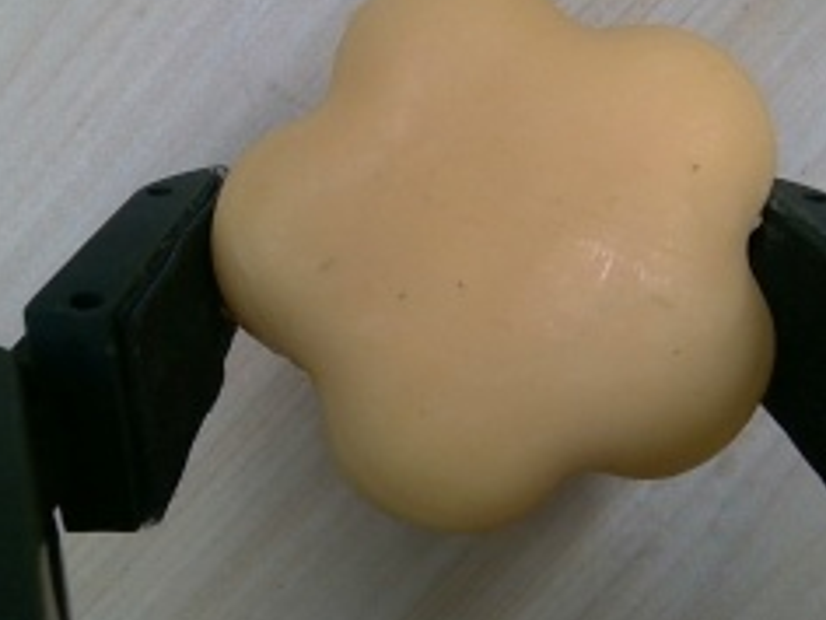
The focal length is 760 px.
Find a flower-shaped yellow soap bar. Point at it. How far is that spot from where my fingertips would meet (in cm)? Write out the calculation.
Where the fingertips would meet: at (495, 238), depth ≈ 11.2 cm
Flower-shaped yellow soap bar: at (484, 225), depth ≈ 7.8 cm
Forward = object depth − fingertip depth = 7.8 − 11.2 = -3.4 cm
Right of the fingertips ≈ -0.4 cm
Down from the fingertips ≈ -0.2 cm
Straight-line distance = √(forward² + right² + down²) = √((-3.4)² + (-0.4)² + (-0.2)²) = 3.4 cm
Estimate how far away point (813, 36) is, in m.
0.136
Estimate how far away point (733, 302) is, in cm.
8.0
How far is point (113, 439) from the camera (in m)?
0.070
